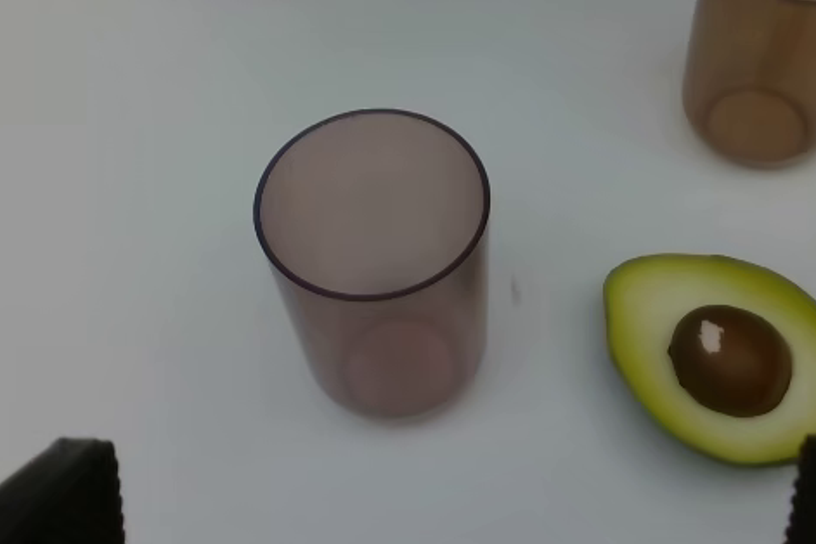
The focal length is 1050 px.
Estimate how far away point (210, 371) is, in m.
0.400
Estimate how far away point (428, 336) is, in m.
0.330
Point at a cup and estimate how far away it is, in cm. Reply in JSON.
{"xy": [371, 259], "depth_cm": 39.5}
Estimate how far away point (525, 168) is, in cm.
44.7
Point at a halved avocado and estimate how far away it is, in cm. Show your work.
Pixel: (730, 354)
Edge pixels: (732, 260), (732, 461)
Span in the image = 461 − 260 = 201 px
True span ≈ 7.1 cm
Distance = focal length × true span / span in the image = 1050 × 7.1 / 201 = 37.1 cm
